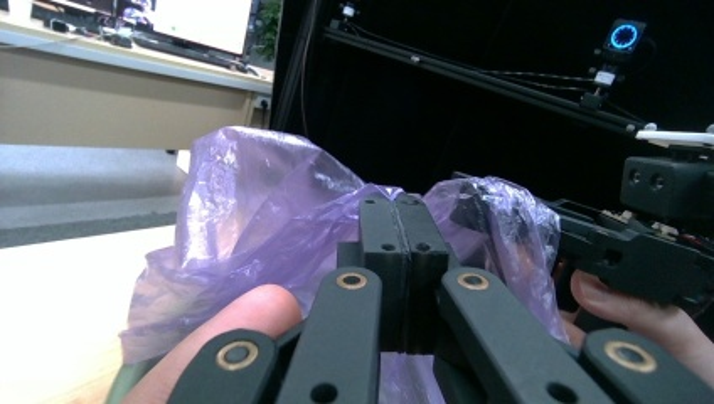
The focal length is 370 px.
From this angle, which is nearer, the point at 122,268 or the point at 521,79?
the point at 122,268

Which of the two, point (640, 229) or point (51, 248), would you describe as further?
point (51, 248)

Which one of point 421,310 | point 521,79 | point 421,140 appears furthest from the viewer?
point 421,140

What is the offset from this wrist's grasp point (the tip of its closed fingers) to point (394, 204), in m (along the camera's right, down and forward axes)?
(0.002, -0.006, 0.007)

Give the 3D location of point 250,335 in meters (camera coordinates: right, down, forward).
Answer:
(-0.017, 0.022, 0.060)

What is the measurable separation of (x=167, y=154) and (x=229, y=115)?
2.781 ft

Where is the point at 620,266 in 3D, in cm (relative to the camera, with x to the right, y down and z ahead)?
(12.1, 3.0, 16.4)

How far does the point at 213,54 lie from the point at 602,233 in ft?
7.165

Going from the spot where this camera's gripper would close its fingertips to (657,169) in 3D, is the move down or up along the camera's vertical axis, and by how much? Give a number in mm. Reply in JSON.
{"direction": "up", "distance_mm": 25}

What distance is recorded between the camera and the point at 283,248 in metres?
0.176

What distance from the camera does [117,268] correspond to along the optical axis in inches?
17.93

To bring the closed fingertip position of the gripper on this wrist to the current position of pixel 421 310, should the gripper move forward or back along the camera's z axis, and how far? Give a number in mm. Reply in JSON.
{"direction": "back", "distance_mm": 28}

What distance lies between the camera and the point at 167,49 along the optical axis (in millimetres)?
1750

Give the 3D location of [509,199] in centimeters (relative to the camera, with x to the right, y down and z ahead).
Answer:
(7.3, -0.1, 17.3)

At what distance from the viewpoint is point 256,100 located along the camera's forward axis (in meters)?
1.857

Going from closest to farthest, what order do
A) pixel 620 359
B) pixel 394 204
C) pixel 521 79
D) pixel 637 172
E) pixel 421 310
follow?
pixel 620 359, pixel 421 310, pixel 394 204, pixel 637 172, pixel 521 79

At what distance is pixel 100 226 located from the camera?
1.500 m

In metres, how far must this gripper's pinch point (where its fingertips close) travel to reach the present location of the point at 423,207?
0.011

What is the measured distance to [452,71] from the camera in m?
1.227

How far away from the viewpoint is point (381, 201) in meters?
0.124

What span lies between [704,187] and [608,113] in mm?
973

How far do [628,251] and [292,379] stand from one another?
6.83 inches

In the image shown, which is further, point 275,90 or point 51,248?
point 275,90

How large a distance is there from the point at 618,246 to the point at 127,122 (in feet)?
5.644

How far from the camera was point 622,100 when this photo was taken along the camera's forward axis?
1002 millimetres

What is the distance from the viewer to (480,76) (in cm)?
117.6

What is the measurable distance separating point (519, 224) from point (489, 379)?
13.0cm
